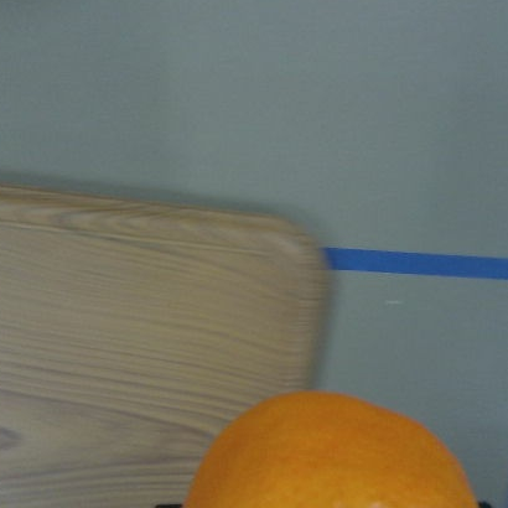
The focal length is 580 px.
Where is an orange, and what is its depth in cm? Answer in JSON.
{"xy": [335, 454], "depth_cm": 12.1}
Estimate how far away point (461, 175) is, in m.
0.25
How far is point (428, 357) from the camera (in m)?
0.27
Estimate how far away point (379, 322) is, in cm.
26.3
